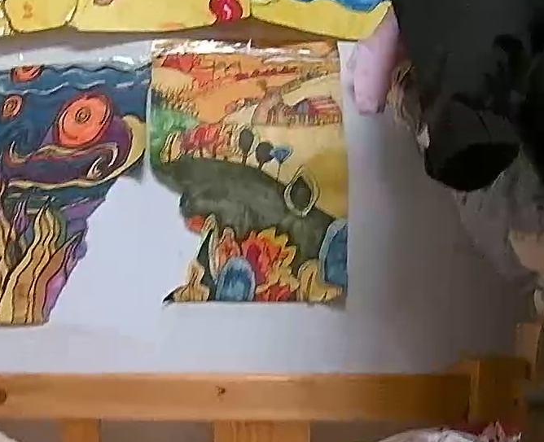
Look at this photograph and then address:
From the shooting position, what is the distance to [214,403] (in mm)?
701

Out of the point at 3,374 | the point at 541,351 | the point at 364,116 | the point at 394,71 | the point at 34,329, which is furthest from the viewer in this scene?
the point at 364,116

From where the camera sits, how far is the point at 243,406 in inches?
27.67

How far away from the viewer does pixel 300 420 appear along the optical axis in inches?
27.72

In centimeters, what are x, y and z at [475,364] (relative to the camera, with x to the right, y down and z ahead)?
(25.6, 16.7, 71.8)

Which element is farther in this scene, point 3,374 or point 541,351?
point 3,374

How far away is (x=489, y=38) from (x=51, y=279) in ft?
2.013

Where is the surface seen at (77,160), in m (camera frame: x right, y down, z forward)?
(-0.259, -0.089, 0.802)

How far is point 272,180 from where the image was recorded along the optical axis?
2.665 feet

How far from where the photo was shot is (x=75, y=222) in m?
0.789

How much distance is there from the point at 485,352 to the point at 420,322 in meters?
0.103

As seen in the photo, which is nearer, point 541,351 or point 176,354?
point 541,351

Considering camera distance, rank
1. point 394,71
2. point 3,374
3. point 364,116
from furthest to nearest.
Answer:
1. point 364,116
2. point 3,374
3. point 394,71

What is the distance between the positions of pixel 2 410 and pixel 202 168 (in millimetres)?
407

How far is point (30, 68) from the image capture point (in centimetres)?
81.8

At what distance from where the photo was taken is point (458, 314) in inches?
31.43

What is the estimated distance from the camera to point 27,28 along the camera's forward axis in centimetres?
80.9

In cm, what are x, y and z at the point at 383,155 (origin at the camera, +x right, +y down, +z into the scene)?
(15.1, -9.2, 82.4)

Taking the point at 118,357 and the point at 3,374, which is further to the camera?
the point at 118,357

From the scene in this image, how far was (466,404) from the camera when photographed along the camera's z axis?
72.2 centimetres

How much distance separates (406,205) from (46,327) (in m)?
0.511

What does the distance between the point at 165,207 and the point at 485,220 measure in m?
0.408

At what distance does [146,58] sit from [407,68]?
37.7cm
